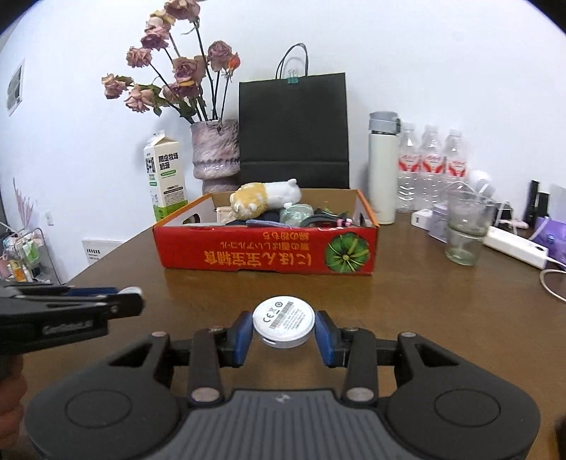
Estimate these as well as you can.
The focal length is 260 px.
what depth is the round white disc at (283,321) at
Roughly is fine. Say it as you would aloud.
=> fourteen centimetres
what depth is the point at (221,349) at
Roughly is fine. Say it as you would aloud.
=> nine centimetres
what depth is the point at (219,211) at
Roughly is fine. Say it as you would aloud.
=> fifty centimetres
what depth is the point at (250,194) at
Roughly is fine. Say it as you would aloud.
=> forty-four centimetres
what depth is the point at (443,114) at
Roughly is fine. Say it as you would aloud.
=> fifty centimetres
